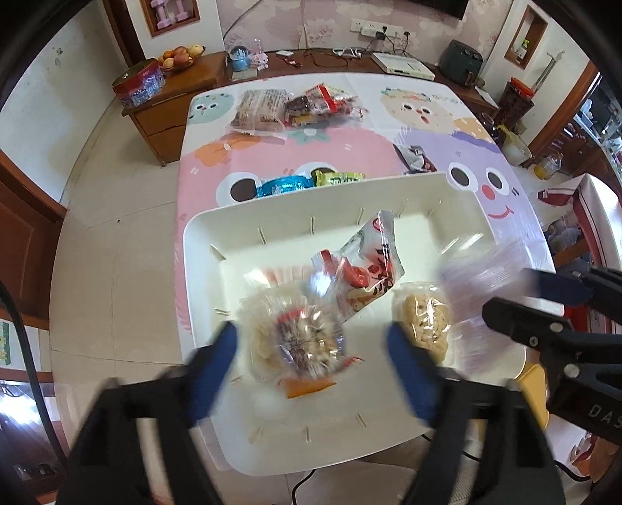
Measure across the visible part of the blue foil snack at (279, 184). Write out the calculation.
True size ≈ 7.4 cm
Edge pixels: (257, 189), (312, 179)
Size in pixels = √((312 − 257)² + (189 − 179)²) = 56 px
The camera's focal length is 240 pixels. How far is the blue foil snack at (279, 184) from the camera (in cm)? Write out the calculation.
Depth = focal length × true size / size in pixels = 240 × 7.4 / 56 = 31.7 cm
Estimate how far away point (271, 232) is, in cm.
26.1
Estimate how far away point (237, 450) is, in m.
0.158
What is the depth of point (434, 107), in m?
0.398
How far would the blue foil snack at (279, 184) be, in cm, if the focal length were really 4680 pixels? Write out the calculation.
Depth = focal length × true size / size in pixels = 4680 × 7.4 / 56 = 618.4 cm
